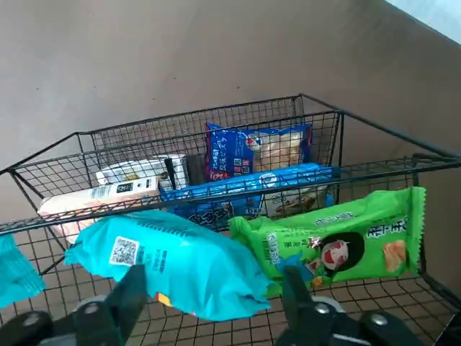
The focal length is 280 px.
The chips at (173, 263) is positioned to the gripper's left.
